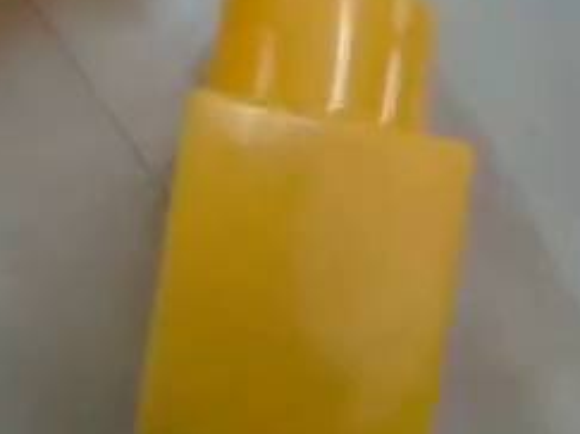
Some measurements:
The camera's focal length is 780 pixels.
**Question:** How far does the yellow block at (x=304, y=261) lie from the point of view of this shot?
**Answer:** About 8.4 cm.

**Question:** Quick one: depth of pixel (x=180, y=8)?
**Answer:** About 11.2 cm.

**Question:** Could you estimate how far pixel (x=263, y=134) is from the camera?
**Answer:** About 8.5 cm.

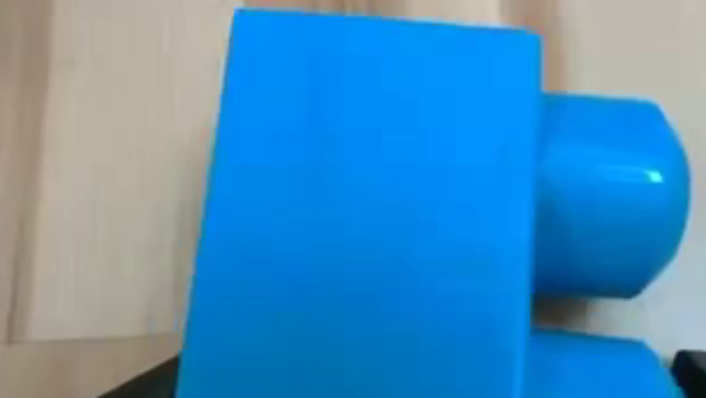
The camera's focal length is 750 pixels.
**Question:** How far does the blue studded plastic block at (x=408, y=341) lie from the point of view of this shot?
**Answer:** About 8.0 cm.

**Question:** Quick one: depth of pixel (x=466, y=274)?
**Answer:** About 8.1 cm.

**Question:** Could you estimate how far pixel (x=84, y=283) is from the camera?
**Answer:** About 11.1 cm.

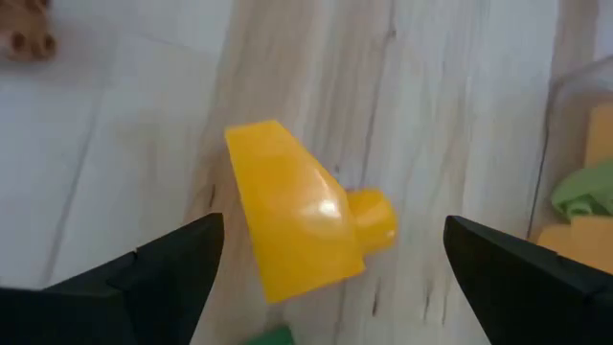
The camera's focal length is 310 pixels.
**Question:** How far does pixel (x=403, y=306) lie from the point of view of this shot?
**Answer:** About 15.0 cm.

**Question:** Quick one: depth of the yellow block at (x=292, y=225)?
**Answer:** About 10.5 cm.

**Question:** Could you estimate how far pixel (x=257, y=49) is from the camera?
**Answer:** About 14.6 cm.

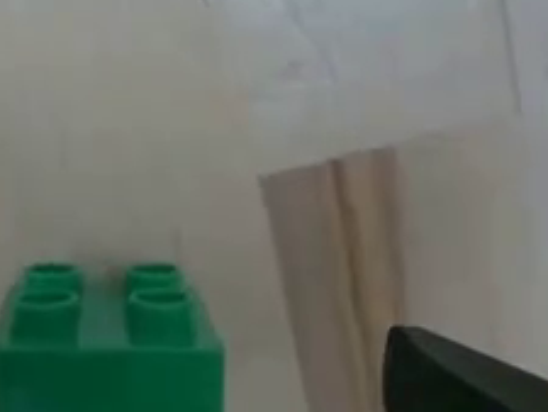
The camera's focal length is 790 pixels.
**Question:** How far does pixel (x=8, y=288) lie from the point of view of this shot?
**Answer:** About 12.6 cm.

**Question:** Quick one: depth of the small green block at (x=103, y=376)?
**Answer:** About 10.2 cm.

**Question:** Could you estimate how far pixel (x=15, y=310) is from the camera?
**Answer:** About 10.8 cm.

